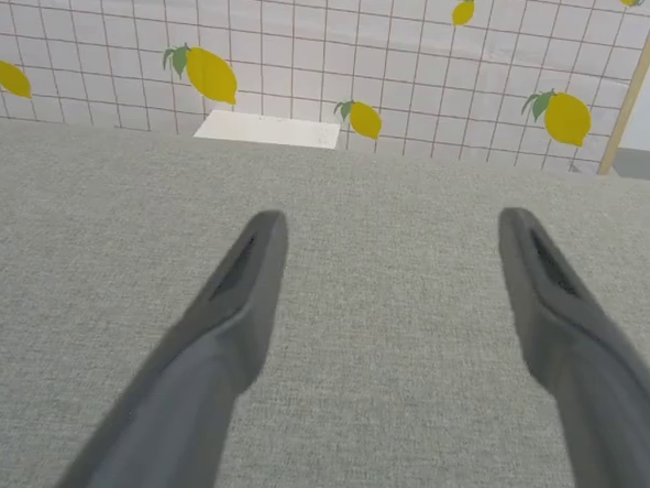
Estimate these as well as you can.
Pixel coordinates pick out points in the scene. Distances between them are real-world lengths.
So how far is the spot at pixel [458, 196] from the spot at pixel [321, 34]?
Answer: ~51.1 cm
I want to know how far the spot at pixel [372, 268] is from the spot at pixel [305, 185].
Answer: ~8.3 cm
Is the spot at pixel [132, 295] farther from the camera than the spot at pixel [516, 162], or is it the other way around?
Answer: the spot at pixel [516, 162]
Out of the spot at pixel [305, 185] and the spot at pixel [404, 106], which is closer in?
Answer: the spot at pixel [305, 185]
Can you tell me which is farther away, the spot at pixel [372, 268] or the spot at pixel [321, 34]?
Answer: the spot at pixel [321, 34]
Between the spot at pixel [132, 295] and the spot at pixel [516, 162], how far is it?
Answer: ~71.3 cm
